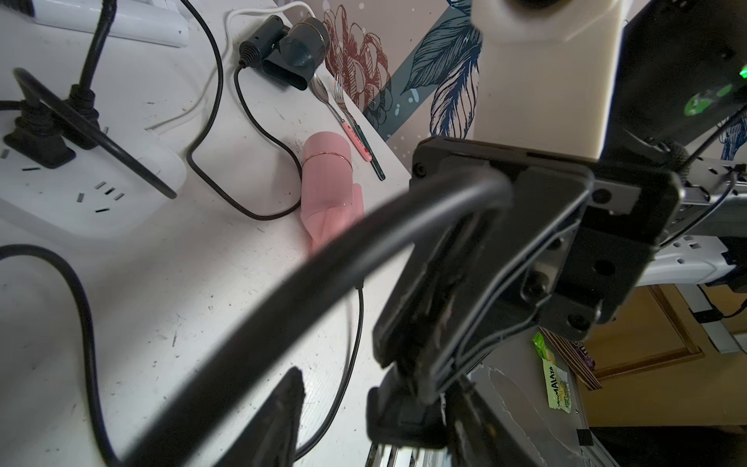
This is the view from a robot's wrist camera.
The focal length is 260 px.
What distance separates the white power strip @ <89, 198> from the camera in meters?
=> roughly 0.181 metres
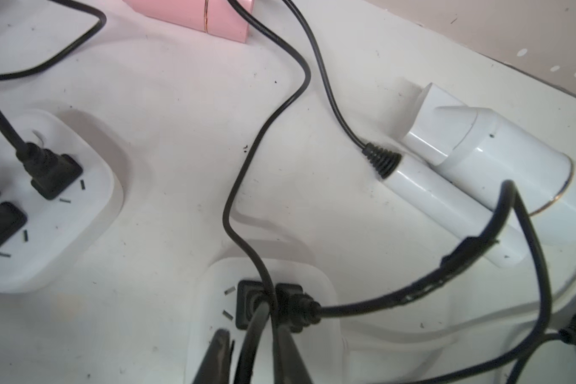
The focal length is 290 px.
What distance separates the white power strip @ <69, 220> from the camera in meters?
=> roughly 0.181 metres
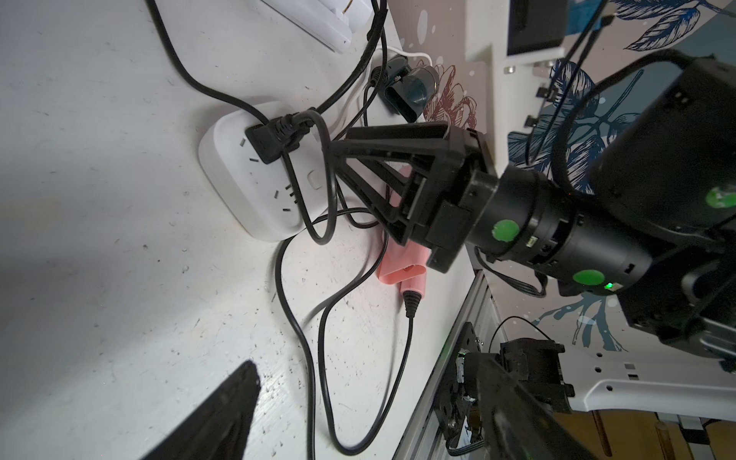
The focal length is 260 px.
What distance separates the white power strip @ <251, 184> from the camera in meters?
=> roughly 0.186 metres
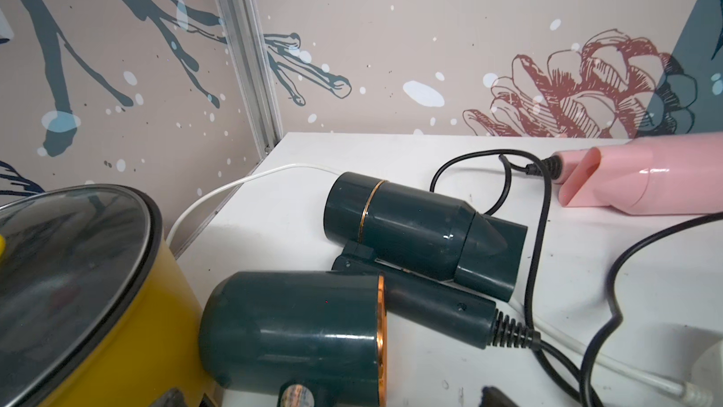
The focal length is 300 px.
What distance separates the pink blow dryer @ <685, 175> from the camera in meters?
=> roughly 0.243 metres
